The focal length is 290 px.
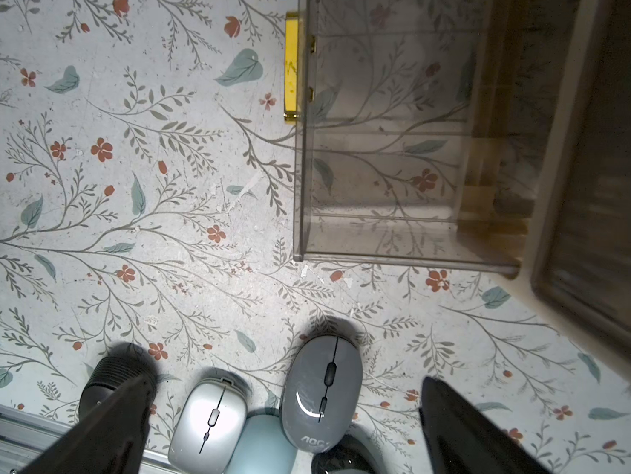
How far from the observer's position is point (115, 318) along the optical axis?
0.794 ft

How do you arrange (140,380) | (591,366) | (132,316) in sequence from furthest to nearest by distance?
(591,366), (132,316), (140,380)

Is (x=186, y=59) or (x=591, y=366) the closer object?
(x=186, y=59)

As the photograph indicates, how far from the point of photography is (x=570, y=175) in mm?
126

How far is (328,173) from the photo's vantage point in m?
0.213

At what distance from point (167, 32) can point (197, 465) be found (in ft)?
1.098

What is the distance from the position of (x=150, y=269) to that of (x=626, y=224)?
0.275m

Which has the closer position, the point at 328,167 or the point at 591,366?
the point at 328,167

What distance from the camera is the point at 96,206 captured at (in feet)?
0.704

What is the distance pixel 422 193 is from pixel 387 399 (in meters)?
0.175

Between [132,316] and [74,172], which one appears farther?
[132,316]

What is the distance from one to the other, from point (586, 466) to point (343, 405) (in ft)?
0.791

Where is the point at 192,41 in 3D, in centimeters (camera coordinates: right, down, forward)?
(-8.4, -12.5, 18.7)

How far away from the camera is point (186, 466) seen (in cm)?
26.1

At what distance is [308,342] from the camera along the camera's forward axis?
23.4 centimetres

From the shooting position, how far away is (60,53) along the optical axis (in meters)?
0.185

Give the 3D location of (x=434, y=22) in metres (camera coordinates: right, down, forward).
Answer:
(0.075, -0.128, 0.190)

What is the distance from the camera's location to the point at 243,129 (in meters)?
0.203

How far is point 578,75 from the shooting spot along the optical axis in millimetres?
119

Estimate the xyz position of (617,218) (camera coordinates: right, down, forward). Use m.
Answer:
(0.103, -0.006, 0.109)

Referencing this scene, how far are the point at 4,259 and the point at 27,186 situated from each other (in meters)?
0.071

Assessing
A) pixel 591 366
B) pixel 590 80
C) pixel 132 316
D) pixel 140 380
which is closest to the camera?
pixel 140 380

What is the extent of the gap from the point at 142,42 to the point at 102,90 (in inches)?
1.75
